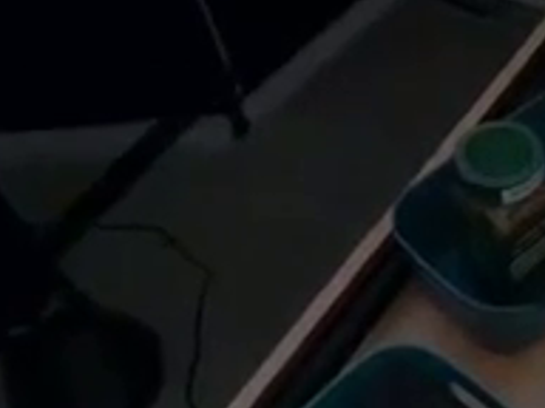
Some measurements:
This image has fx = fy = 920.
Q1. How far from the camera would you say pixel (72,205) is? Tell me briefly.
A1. Its depth is about 1.87 meters.

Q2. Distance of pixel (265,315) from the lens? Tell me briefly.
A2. Looks like 1.60 meters.

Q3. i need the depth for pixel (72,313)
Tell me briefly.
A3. It's about 1.50 meters away.

